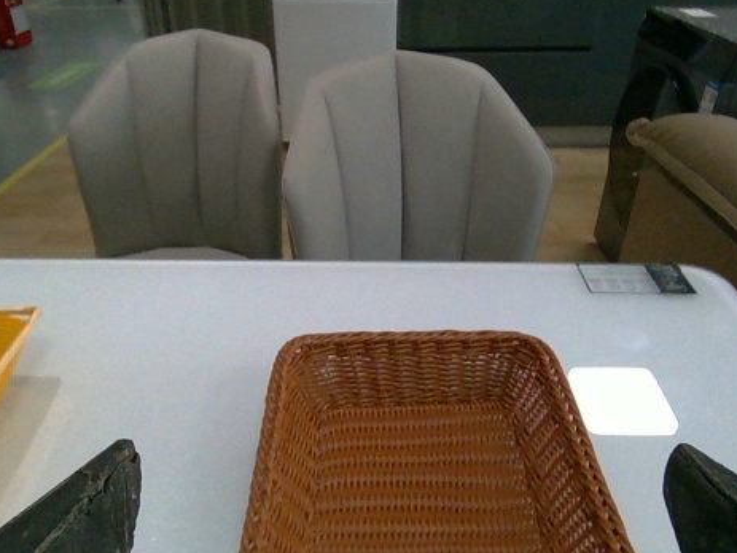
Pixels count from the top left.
Relative to the camera, the surface at (169, 88) sits at a depth of 1350 millimetres.
The surface at (357, 166) is at a depth of 1111 millimetres.
From the surface at (357, 166) to the surface at (532, 504) it is 743 millimetres.
The estimated depth of the surface at (532, 504) from the camera is 480 millimetres.
Given the surface at (704, 549) and the surface at (298, 435), the farther one from the lens is the surface at (298, 435).
The surface at (417, 421) is at a depth of 557 millimetres.
Relative to the camera, the surface at (75, 529) sits at a depth of 76 millimetres.
